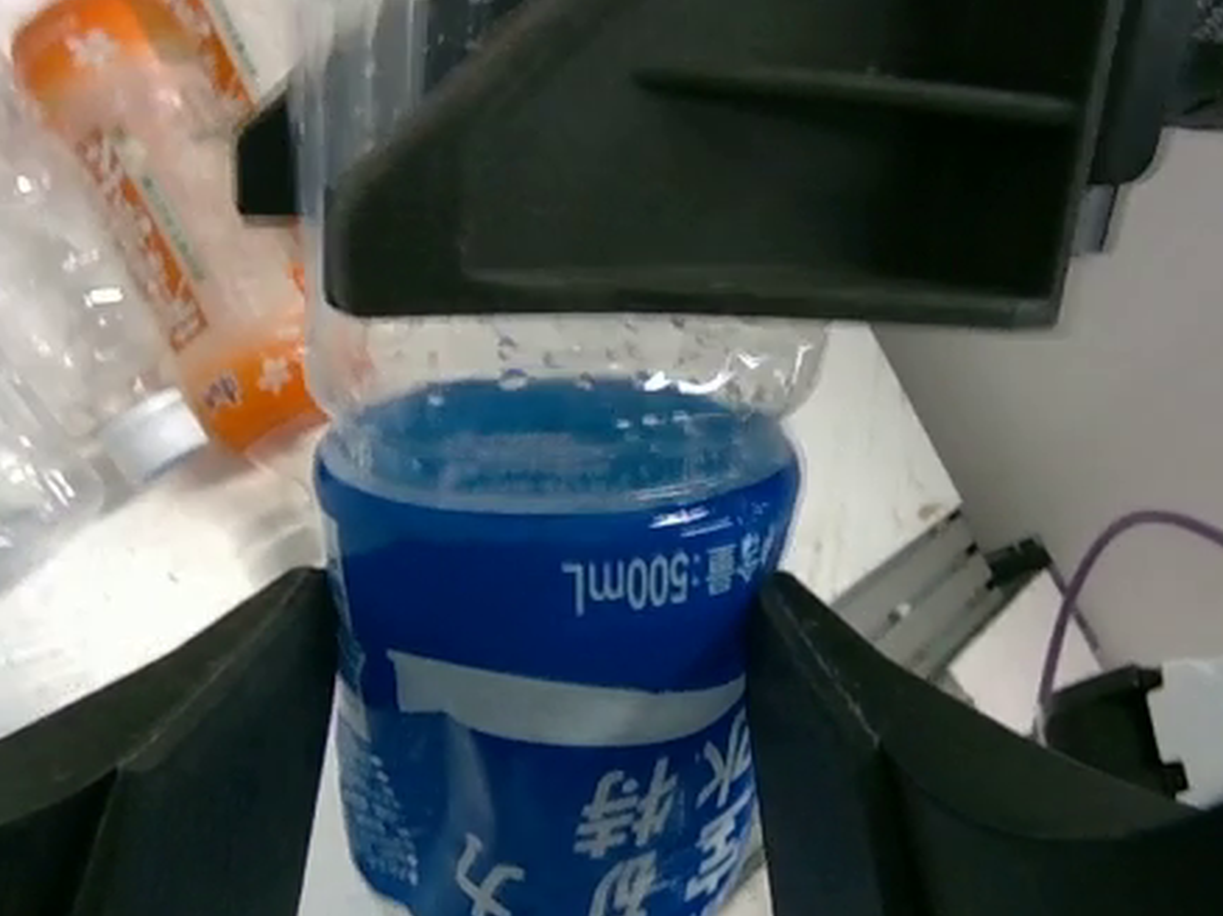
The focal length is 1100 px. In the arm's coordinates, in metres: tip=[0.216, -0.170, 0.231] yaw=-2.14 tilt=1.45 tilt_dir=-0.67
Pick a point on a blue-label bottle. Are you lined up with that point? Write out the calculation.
Blue-label bottle: at (551, 710)
Going straight down, the gripper lands at: (537, 592)
Error right in the picture: about -0.005 m
Error up in the picture: about -0.020 m
Picture right, in the arm's axes = (cos(yaw), sin(yaw)) = (cos(-2.14), sin(-2.14)) = (-0.539, -0.842)
Picture up, in the arm's axes = (-sin(yaw), cos(yaw)) = (0.842, -0.539)
Move = error right * picture right + error up * picture up = -0.005 * (-0.539, -0.842) + (-0.020) * (0.842, -0.539) = (-0.014, 0.015) m
New position = tip + move = (0.216, -0.170) + (-0.014, 0.015) = (0.202, -0.155) m
Length of the move = sqrt((-0.014)^2 + 0.015^2) = 0.021 m
Lined up (within 0.02 m)? 0.021 >= 0.02, so no
